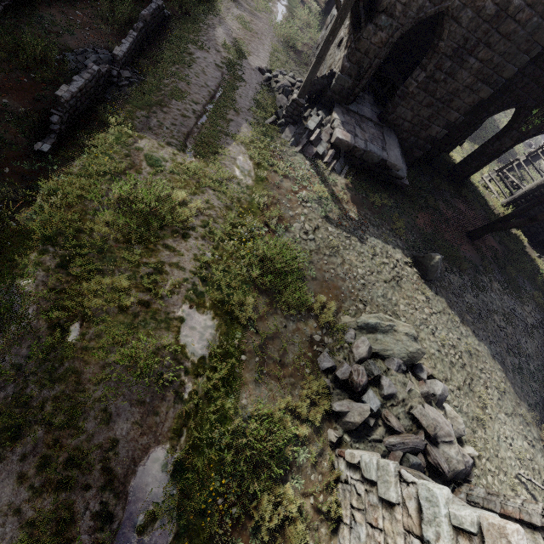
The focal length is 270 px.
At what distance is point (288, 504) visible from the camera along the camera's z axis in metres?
4.89

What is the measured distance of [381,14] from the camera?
9227mm

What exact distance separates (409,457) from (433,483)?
2.49 metres

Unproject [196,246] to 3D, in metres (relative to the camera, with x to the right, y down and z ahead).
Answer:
(-1.86, -0.62, 6.72)

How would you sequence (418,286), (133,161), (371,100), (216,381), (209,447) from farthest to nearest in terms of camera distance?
(371,100), (418,286), (133,161), (216,381), (209,447)

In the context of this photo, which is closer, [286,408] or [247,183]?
[286,408]

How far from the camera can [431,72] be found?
1070 cm

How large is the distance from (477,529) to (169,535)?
13.6ft

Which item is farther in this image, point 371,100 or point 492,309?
point 371,100

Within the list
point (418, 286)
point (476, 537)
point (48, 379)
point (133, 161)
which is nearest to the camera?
point (476, 537)

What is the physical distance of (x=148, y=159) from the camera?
24.3 feet

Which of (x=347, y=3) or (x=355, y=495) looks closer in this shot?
(x=355, y=495)

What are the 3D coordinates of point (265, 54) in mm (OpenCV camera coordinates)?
(-312, -10635, 13320)

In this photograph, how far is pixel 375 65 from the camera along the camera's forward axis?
1059 cm

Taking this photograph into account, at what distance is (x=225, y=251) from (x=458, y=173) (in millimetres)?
16469

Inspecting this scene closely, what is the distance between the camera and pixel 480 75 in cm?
1069

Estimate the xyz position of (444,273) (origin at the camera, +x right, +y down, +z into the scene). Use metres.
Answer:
(7.14, 0.05, 11.23)

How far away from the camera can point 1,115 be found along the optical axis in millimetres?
6398

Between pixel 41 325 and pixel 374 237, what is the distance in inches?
389

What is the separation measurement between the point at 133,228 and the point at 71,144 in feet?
9.76

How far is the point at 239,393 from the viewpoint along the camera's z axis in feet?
18.2

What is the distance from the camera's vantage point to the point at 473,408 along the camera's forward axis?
27.4 feet

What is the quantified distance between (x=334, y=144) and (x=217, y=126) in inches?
188
